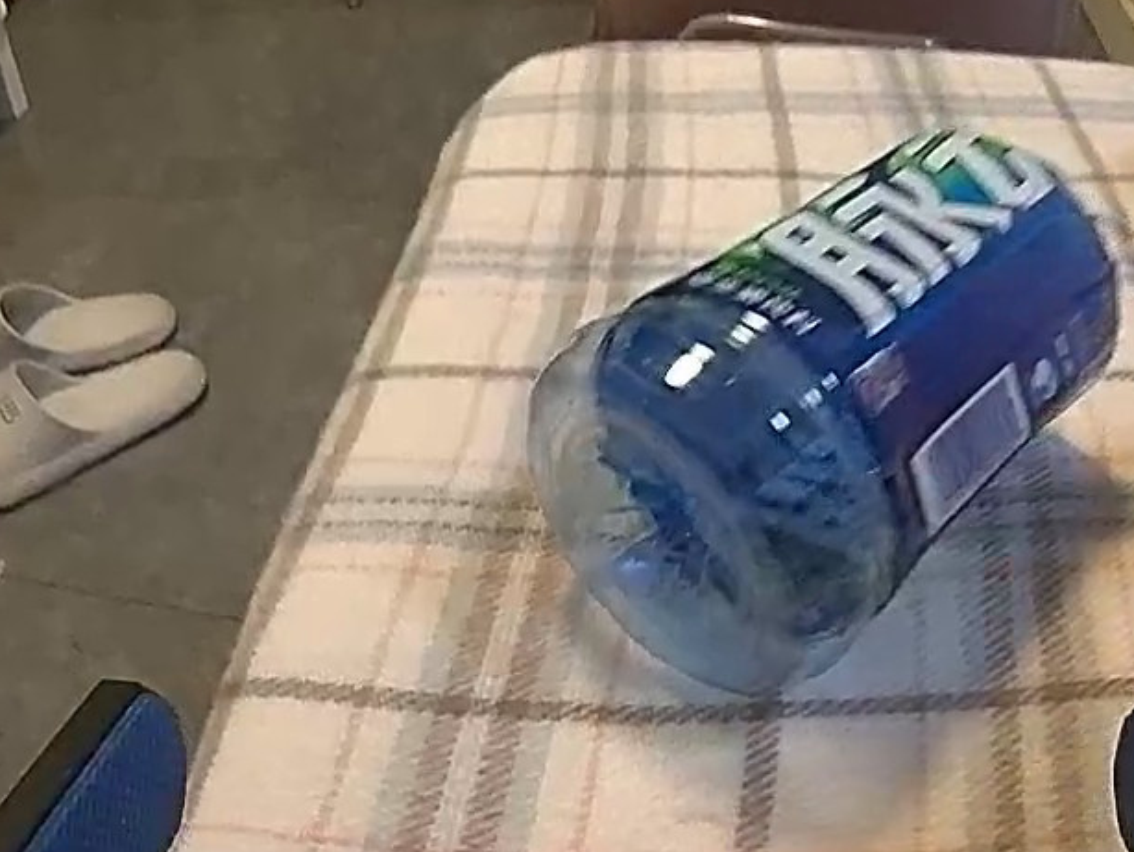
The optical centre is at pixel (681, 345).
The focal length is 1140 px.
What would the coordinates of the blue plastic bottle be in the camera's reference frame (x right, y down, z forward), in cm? (1.8, 1.0, 17.1)
